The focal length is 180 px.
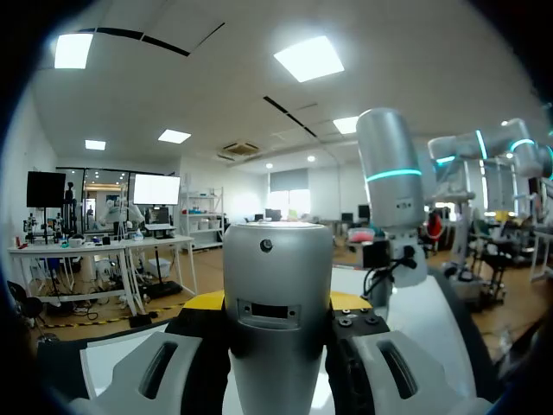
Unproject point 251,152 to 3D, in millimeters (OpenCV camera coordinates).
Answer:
(-756, -1611, 4582)

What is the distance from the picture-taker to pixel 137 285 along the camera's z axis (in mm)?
1747

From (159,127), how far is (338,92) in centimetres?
311.2

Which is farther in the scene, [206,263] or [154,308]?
[206,263]

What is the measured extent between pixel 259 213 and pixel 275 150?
256.2 centimetres

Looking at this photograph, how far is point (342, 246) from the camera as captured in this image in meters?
4.255

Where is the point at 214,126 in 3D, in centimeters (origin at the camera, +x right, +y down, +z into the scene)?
(-123.2, -163.2, 298.9)

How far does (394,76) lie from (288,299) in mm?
2624

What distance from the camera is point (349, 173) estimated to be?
16.440 feet

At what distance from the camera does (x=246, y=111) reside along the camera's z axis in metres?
2.596

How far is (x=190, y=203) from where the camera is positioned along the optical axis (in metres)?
4.588

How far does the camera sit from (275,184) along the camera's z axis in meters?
6.036

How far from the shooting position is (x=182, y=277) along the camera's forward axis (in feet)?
8.288

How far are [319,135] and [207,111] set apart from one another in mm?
2311

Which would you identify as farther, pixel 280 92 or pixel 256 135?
pixel 256 135

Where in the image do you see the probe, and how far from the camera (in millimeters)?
[276,295], 70 millimeters

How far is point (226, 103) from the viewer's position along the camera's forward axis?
2.283m

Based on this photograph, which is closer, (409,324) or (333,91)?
(409,324)
